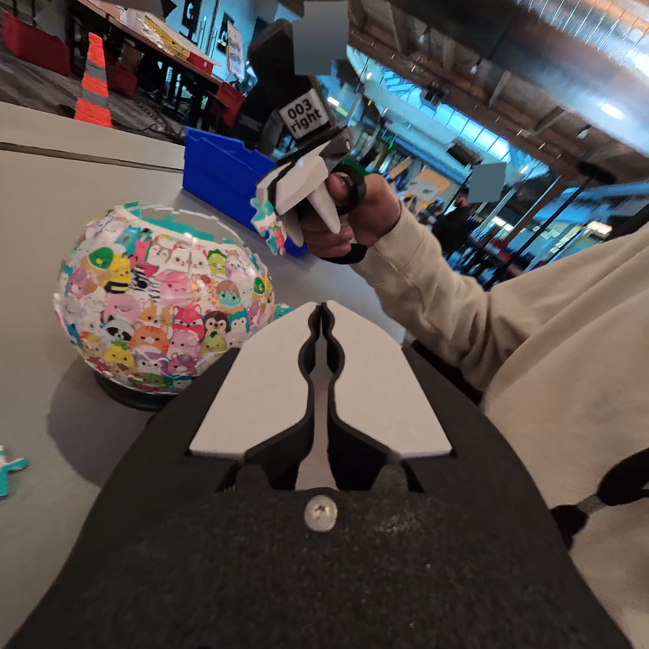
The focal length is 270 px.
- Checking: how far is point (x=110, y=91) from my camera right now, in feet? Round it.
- 11 ft
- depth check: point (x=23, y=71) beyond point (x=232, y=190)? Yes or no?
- yes
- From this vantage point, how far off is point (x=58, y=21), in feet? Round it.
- 10 ft
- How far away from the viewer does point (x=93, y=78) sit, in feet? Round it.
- 5 ft
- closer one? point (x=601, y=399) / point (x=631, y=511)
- point (x=631, y=511)
